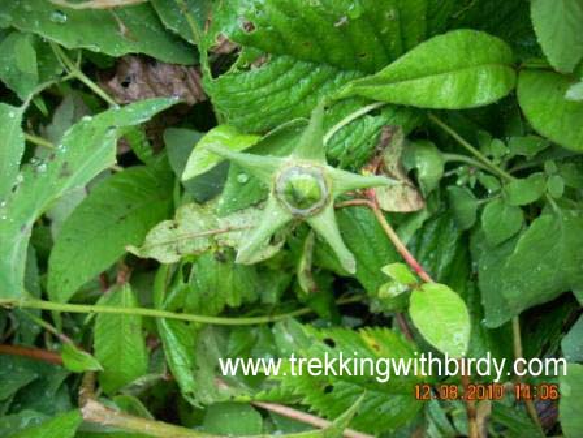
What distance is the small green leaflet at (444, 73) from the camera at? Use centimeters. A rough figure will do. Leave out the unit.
33
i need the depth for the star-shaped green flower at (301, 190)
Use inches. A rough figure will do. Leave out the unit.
12
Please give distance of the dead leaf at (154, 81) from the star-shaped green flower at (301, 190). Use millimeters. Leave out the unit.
109
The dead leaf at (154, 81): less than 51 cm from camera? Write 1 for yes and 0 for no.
1
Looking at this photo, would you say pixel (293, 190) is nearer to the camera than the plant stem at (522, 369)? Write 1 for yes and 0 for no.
1
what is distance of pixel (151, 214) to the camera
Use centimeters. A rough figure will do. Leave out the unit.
38
